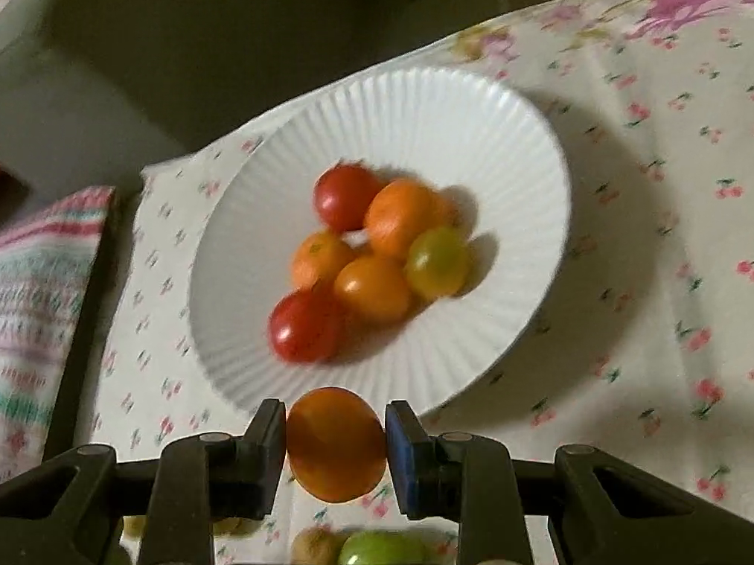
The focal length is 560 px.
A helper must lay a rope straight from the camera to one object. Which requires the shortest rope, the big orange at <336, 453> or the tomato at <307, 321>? The big orange
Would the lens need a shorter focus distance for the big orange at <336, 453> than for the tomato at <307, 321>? Yes
